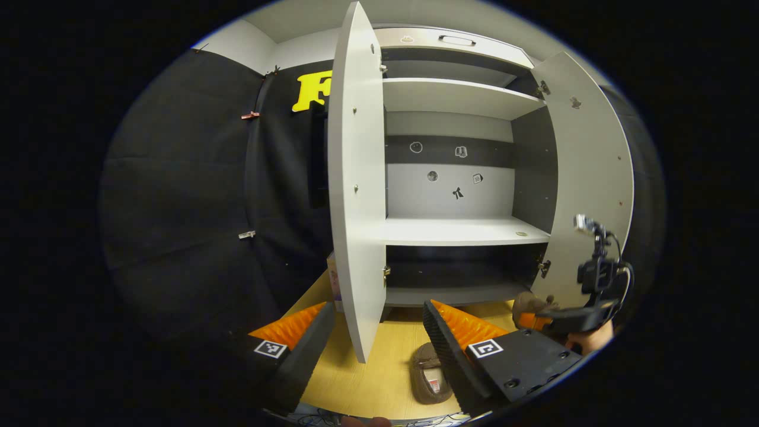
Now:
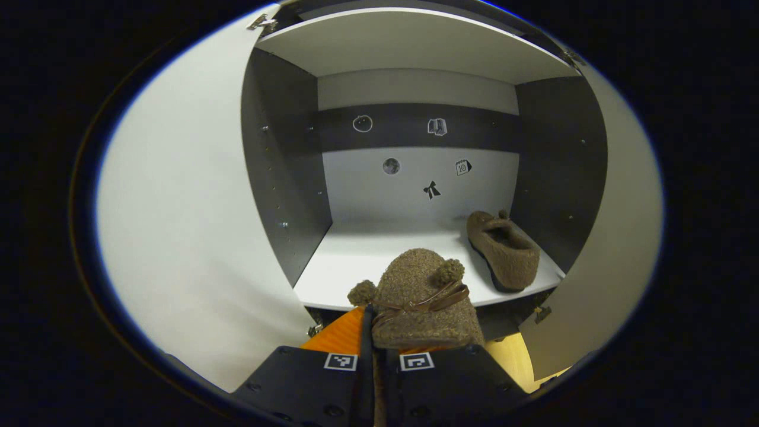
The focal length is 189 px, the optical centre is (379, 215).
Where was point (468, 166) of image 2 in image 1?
[481, 177]
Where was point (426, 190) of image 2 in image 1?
[454, 193]
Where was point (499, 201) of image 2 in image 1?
[503, 203]
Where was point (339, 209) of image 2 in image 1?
[396, 204]
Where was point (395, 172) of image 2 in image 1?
[434, 180]
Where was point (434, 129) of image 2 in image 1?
[459, 153]
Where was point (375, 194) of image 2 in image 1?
[421, 194]
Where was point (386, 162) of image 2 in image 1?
[429, 173]
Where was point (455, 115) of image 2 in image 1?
[472, 144]
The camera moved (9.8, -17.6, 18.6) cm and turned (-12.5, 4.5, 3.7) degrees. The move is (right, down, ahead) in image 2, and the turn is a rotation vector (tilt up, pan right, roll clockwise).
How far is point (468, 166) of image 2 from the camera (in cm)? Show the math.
Same point in image 1: (481, 177)
Lens distortion: too large to triangulate
Estimated depth ≈ 39.4 cm
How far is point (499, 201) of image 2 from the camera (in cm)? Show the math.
Same point in image 1: (503, 203)
Lens distortion: too large to triangulate
Estimated depth ≈ 43.0 cm
